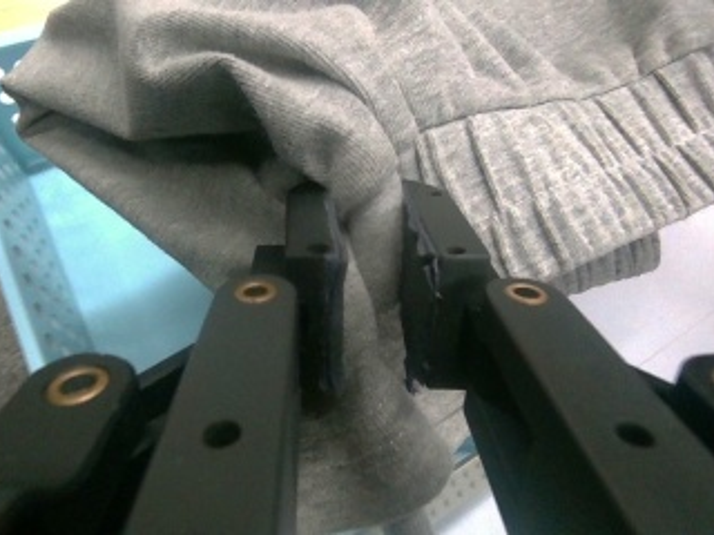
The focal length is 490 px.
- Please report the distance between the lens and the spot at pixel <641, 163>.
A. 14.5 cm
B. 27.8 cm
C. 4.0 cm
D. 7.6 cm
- A. 14.5 cm
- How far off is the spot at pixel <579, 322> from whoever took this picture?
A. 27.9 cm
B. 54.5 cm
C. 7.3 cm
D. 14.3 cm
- C. 7.3 cm
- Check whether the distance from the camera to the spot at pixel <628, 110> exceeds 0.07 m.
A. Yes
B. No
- A. Yes
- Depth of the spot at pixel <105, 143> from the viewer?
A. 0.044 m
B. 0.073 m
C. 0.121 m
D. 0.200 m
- C. 0.121 m
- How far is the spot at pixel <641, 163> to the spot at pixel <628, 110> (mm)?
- 22 mm
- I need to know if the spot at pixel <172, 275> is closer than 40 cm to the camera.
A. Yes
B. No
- A. Yes
